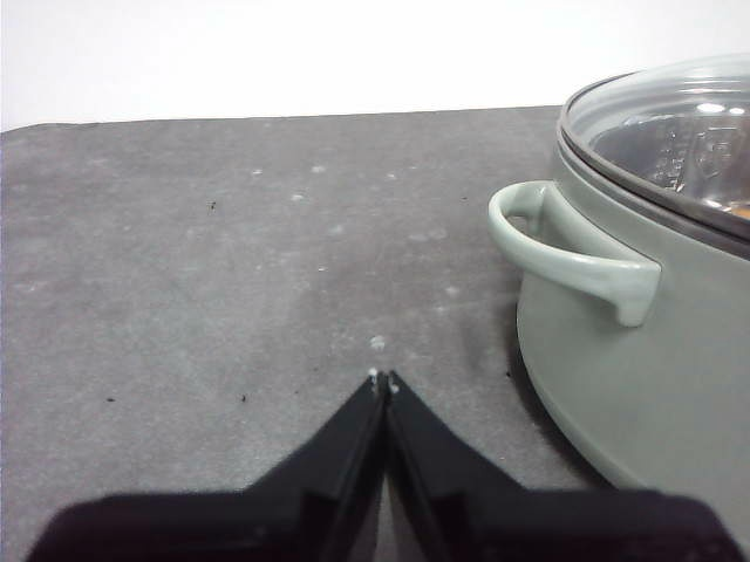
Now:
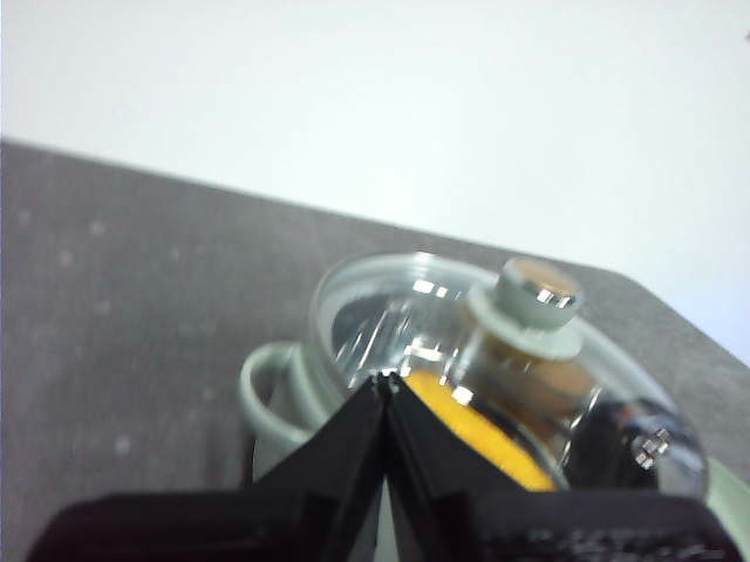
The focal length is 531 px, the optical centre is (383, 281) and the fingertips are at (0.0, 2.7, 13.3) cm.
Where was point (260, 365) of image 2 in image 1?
[511, 203]
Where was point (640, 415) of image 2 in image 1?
out of view
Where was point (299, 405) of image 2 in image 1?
[572, 235]
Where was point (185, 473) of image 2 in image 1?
[445, 362]
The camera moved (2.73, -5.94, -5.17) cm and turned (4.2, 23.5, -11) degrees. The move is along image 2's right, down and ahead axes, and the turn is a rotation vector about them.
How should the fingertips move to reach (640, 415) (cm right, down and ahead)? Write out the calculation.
Match in image 1: out of view, so can't triangulate
Depth ≈ 33.3 cm
Right of the camera ≈ 16.0 cm
Down from the camera ≈ 8.3 cm
From the fingertips = (right, down, depth) − fingertips = (16.0, 8.3, 33.3) − (0.0, 2.7, 13.3) = (16.0, 5.6, 20.0) cm
Would the fingertips close on that exact spot? no
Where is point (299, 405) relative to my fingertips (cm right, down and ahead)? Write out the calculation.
Match in image 1: (572, 235)
Lens distortion: small
Corrected for the turn = (572, 235) rotated by (-4.2, -23.5, 11) degrees = (349, 290)
Shift in y = 290 − 405 = -115 px
Pixels from centre = 290 − 281 = 9 px
Depth = (focal length × move down − pixels from centre × move ahead) / shift = (531 × (-5.94) − 9 × (-5.17)) / (-115) = (-3154.14 − (-46.53)) / (-115) = -3107.61 / (-115) = 27.0 cm
Right of the camera = (x − centre x) × depth / focal length = (299 − 383) × 27.0 / 531 = -4.3 cm
Down from the camera = (y − centre y) × depth / focal length = (405 − 281) × 27.0 / 531 = 6.3 cm
From the fingertips = (right, down, depth) − fingertips = (-4.3, 6.3, 27.0) − (0.0, 2.7, 13.3) = (-4.3, 3.6, 13.7) cm
Would the fingertips close on that exact spot? no
